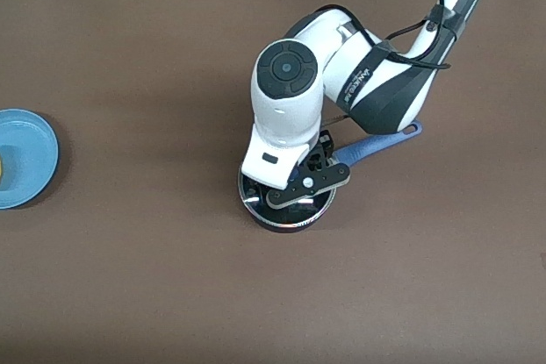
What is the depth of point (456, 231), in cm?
105.7
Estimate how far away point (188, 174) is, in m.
1.097
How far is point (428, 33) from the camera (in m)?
0.659
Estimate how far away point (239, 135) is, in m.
1.121
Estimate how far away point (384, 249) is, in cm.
104.8
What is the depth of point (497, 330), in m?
1.002
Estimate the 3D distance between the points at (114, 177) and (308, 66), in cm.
59.5
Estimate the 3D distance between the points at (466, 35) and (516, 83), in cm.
14.2
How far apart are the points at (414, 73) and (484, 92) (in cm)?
55.5
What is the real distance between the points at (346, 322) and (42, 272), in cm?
55.1
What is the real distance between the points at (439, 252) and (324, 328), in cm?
25.2
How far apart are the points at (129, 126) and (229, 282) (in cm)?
36.3
